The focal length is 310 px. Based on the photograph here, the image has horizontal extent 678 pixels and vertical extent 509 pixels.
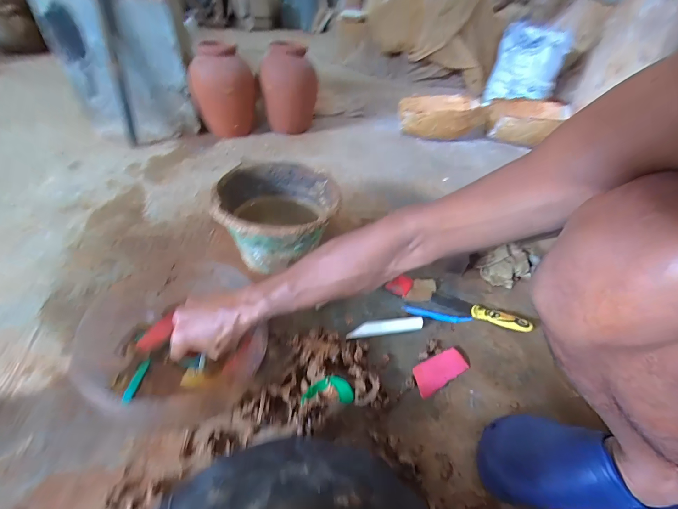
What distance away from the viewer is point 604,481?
0.38 metres

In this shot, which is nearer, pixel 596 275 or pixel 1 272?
pixel 596 275

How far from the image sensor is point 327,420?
1.506 ft

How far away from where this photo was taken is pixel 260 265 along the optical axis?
658 mm

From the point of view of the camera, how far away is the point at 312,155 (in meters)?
1.17

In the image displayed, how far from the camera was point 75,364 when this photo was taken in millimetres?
464

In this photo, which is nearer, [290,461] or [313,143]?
[290,461]

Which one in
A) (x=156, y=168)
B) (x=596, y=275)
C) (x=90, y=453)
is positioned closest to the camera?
(x=596, y=275)

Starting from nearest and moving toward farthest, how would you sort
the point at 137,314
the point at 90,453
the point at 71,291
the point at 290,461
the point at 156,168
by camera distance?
the point at 290,461 < the point at 90,453 < the point at 137,314 < the point at 71,291 < the point at 156,168

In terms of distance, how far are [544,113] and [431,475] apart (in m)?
1.50

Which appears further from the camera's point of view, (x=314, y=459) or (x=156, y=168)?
(x=156, y=168)

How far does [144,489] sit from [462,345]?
52.4cm

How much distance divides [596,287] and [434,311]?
1.516 feet

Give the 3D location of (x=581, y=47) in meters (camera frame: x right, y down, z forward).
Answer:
(1.102, -0.941, 1.422)

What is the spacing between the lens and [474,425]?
0.48 m

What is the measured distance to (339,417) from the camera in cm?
46.8

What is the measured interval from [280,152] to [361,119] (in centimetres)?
52.9

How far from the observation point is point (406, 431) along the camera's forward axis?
1.540 feet

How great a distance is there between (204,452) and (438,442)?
1.089 feet

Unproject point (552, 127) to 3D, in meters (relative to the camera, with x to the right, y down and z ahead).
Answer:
(0.847, -0.504, 1.243)

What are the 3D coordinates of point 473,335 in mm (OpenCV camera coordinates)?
(257, 154, 595)

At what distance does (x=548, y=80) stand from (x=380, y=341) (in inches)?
57.55

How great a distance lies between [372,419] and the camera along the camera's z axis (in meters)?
0.47
